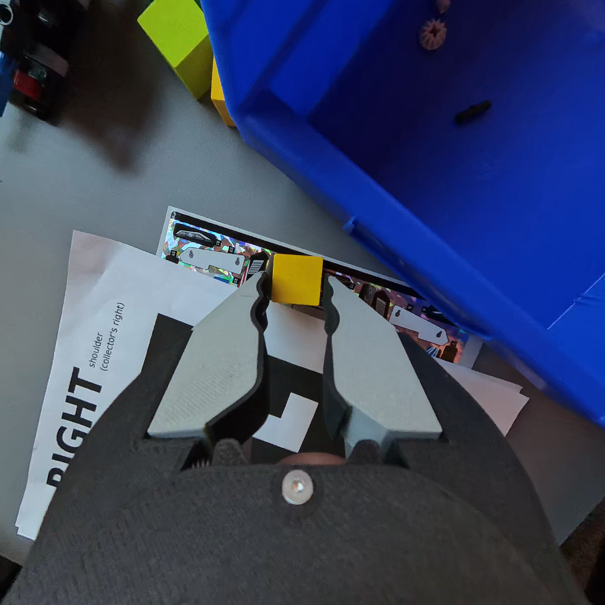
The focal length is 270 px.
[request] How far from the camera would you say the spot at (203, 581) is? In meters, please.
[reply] 0.039 m.
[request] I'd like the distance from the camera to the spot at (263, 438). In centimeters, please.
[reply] 17.4 cm.
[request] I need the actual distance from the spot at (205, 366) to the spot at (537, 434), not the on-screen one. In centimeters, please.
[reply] 20.7 cm.
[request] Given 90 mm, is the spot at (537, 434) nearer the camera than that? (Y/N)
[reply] N.
